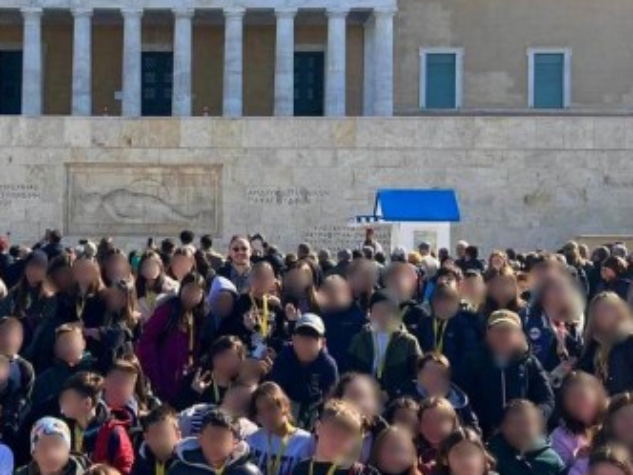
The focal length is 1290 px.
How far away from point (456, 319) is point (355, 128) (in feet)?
57.7

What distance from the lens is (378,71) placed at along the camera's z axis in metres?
39.4

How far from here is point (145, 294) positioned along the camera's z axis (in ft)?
39.4

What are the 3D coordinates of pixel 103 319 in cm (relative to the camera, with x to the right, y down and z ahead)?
(-167, 65, 1007)

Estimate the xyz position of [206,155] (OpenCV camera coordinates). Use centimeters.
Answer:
(-224, -167, 2633)

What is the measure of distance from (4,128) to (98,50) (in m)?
15.2

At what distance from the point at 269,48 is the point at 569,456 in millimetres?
34557

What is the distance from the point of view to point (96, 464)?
21.4 ft

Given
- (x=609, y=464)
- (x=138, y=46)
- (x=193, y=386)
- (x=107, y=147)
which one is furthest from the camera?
(x=138, y=46)

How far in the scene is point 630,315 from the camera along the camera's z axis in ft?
30.1

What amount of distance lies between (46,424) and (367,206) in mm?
20168

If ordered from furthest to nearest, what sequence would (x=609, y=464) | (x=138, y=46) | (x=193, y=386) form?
(x=138, y=46) → (x=193, y=386) → (x=609, y=464)

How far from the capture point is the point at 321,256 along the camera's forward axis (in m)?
16.1

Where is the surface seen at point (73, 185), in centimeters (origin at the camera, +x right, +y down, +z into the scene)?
(-490, -104, 2577)

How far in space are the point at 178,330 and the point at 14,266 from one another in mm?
5281

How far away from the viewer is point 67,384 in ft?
24.6

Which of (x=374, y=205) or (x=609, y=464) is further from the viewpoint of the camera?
(x=374, y=205)

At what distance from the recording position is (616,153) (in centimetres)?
2746

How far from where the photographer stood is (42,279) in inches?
418

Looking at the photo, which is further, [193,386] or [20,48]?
[20,48]

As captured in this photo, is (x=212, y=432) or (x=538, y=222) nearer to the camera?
(x=212, y=432)

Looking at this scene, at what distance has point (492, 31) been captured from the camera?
41208mm

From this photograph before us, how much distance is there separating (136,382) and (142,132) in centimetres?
1867
